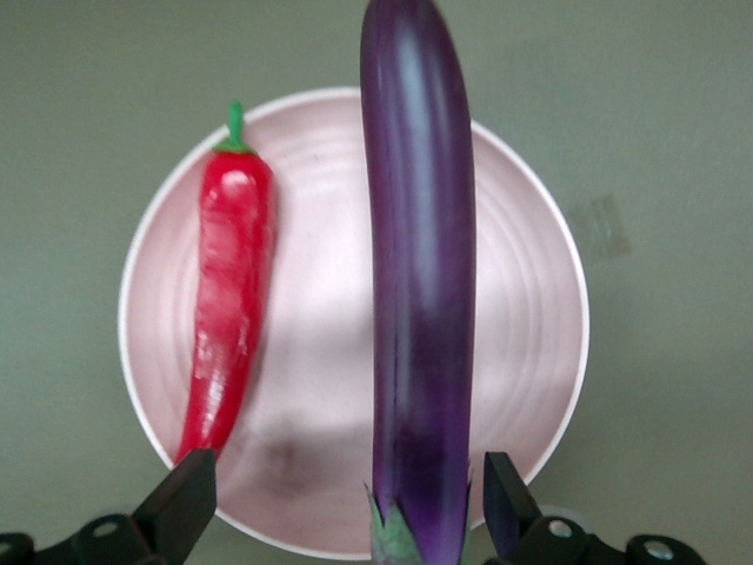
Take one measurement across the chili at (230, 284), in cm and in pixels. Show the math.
Actual size ~ 3.0 cm
Endpoints: (198, 281), (268, 288)
Size in pixels = sqrt((268 - 198)**2 + (288 - 281)**2) = 70 px
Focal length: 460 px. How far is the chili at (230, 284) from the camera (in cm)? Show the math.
Depth = focal length * actual size / size in pixels = 460 * 3.0 / 70 = 19.7 cm
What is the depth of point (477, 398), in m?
0.20
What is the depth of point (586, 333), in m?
0.19
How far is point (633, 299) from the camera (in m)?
0.21
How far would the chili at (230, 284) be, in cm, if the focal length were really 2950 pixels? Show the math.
Depth = focal length * actual size / size in pixels = 2950 * 3.0 / 70 = 126.4 cm
